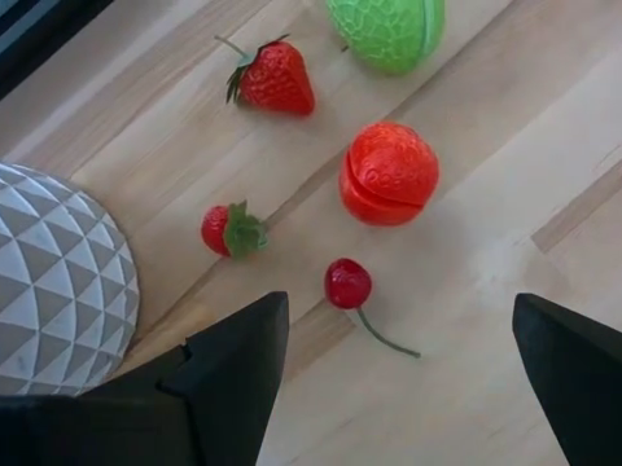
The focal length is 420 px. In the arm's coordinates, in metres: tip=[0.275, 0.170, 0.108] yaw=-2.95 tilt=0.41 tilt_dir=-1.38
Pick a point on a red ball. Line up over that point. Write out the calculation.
Red ball: at (389, 172)
Going straight down, the gripper lands at: (386, 287)
Error right in the image ≈ -0.001 m
Error up in the image ≈ 0.049 m
Image right, in the arm's axes = (cos(yaw), sin(yaw)) = (cos(-2.95), sin(-2.95)) = (-0.982, -0.190)
Image up, in the arm's axes = (-sin(yaw), cos(yaw)) = (0.190, -0.982)
Move = error right × image right + error up × image up = -0.001 × (-0.982, -0.190) + 0.049 × (0.190, -0.982) = (0.010, -0.048) m
Goal = tip + move = (0.275, 0.170) + (0.010, -0.048) = (0.285, 0.122) m
Length of the move = √(0.010² + (-0.048)²) = 0.049 m
Lined up already (within 0.02 m)? 0.049 ≥ 0.02, so no
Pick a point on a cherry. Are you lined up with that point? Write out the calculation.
Cherry: at (347, 282)
Going straight down, the gripper lands at: (386, 287)
Error right in the image ≈ -0.019 m
Error up in the image ≈ 0.004 m
Image right, in the arm's axes = (cos(yaw), sin(yaw)) = (cos(-2.95), sin(-2.95)) = (-0.982, -0.190)
Image up, in the arm's axes = (-sin(yaw), cos(yaw)) = (0.190, -0.982)
Move = error right × image right + error up × image up = -0.019 × (-0.982, -0.190) + 0.004 × (0.190, -0.982) = (0.019, 0.000) m
Goal = tip + move = (0.275, 0.170) + (0.019, 0.000) = (0.294, 0.170) m
Length of the move = √(0.019² + 0.000²) = 0.019 m
Lined up (within 0.02 m)? 0.019 < 0.02, so yes
